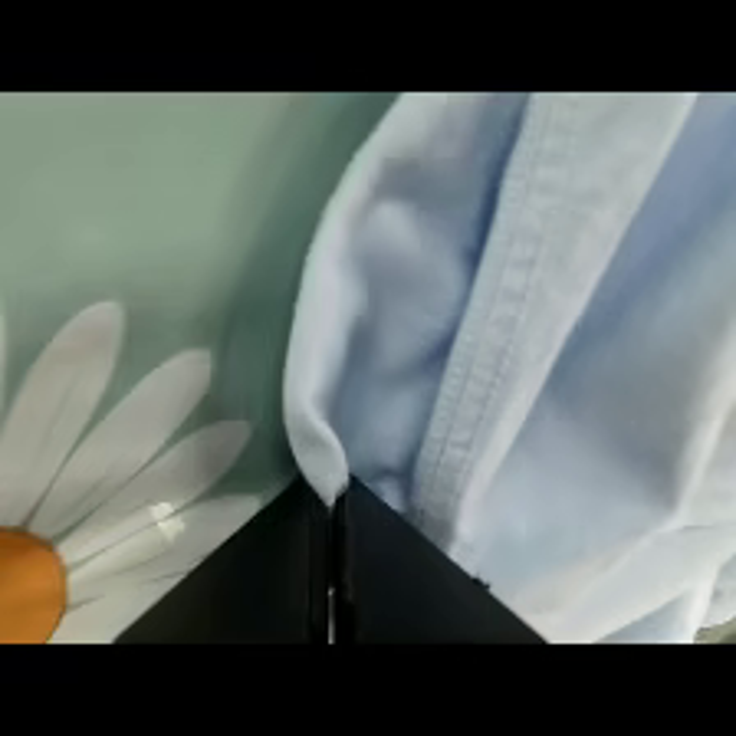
Is it more than 7cm from the camera to the point at (21, 202)?
=> yes
Tell me the distance from the viewpoint to the point at (185, 156).
=> 11.5cm
Give me the range from the camera to the point at (172, 139).
=> 11.3cm
How far is it from the point at (47, 231) over to the point at (64, 156)?
=> 1.1cm
Give the depth of the point at (47, 231) relative to the camera.
=> 10.9cm
how far is the point at (21, 202) from the point at (50, 228) in real life
=> 0.5cm
